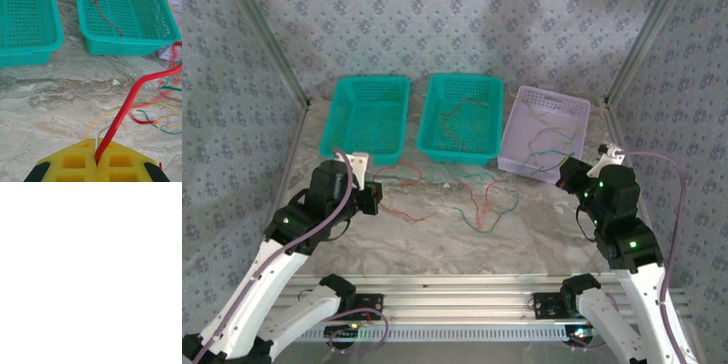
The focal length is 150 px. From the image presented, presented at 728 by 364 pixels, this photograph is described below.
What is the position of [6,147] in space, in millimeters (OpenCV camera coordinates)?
(-170, 114, 300)

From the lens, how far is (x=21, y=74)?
0.36 meters

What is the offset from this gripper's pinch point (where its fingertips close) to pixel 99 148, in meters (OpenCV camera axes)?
(0.000, -0.008, -0.023)

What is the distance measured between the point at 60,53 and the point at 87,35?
0.12m

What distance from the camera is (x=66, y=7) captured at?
1.581 feet

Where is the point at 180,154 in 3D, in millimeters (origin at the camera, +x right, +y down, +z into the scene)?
(222, 159, 362)

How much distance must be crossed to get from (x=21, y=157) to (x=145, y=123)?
0.966 ft

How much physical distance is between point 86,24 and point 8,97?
1.009 ft

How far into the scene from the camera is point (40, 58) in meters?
0.34

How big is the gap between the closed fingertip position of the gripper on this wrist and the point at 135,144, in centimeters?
29.3

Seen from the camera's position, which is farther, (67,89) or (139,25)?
(139,25)

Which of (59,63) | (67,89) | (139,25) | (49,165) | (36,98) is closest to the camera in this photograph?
(49,165)

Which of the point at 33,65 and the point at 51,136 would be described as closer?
the point at 51,136

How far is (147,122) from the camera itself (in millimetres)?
379

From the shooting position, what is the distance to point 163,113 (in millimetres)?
399

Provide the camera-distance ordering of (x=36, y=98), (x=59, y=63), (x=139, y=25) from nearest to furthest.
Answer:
(x=36, y=98), (x=59, y=63), (x=139, y=25)

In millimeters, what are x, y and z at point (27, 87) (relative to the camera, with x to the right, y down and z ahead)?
(-151, -8, 355)

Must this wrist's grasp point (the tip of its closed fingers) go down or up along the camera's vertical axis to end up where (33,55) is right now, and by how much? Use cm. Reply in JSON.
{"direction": "up", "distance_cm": 11.0}

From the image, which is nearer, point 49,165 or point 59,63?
point 49,165

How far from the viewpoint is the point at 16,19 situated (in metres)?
0.42

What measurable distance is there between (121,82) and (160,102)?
12.2cm

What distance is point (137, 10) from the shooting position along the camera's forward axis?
20.37 inches

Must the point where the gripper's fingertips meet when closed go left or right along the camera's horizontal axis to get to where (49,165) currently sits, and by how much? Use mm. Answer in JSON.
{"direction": "left", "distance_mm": 21}

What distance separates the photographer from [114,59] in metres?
0.44

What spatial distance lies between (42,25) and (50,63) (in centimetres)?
12.6

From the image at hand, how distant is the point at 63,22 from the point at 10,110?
296mm

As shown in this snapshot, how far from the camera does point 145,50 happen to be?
415 millimetres
